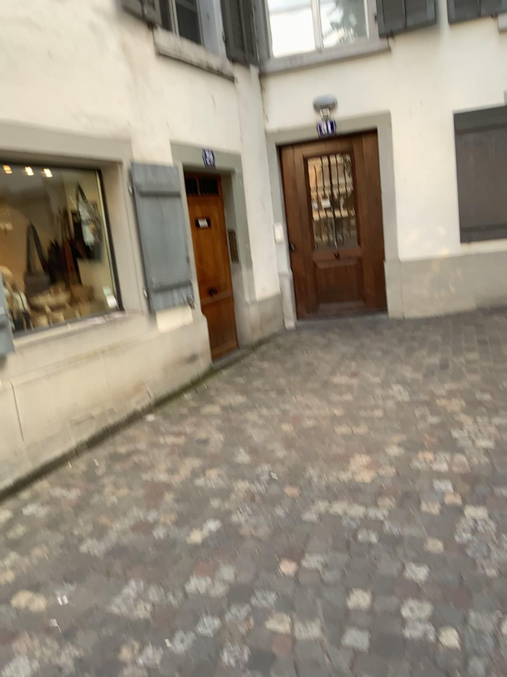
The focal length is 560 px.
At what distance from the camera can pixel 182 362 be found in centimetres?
498

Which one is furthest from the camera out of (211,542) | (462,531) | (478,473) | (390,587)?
(478,473)

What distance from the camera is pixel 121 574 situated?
247 cm

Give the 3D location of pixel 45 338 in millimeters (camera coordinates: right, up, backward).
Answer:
(-1396, -13, -3752)

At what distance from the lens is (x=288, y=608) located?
214 centimetres

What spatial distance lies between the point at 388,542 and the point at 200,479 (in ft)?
3.94

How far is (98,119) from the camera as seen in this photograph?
13.6 ft

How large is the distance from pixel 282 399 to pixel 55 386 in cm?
168

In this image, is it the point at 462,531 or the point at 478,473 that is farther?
the point at 478,473

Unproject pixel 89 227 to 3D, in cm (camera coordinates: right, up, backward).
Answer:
(-137, 90, -468)

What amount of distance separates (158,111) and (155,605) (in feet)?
13.1

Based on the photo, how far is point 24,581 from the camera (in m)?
2.50

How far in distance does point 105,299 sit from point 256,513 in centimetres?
258

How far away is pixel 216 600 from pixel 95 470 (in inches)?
62.3

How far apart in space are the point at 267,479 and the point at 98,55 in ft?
10.8

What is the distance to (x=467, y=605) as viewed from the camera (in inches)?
80.2

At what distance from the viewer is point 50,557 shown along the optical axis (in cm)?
266

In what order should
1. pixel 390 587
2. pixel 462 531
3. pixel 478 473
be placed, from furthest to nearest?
1. pixel 478 473
2. pixel 462 531
3. pixel 390 587

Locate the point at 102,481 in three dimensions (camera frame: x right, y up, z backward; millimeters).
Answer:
(-911, -870, -3387)

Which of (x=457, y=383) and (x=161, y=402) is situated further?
(x=161, y=402)

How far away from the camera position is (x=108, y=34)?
4293mm

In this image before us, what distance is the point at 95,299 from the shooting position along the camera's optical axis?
15.3 feet

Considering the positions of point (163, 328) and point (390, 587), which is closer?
point (390, 587)
